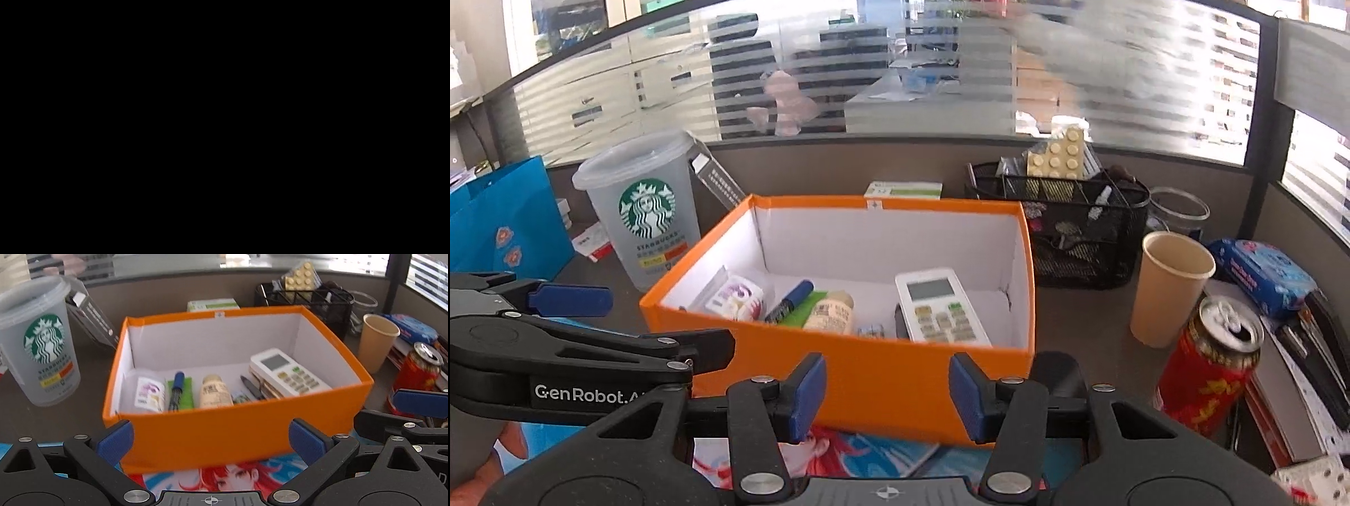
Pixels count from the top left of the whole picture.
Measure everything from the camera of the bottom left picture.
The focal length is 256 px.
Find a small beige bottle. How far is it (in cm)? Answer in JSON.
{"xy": [214, 392], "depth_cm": 33.3}
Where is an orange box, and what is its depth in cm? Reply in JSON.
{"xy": [239, 431], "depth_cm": 23.8}
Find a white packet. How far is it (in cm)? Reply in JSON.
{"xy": [149, 394], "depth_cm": 29.8}
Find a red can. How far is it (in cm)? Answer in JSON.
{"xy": [416, 377], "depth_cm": 28.2}
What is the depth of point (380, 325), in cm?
41.4
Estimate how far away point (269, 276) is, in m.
0.494
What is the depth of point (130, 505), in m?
0.055
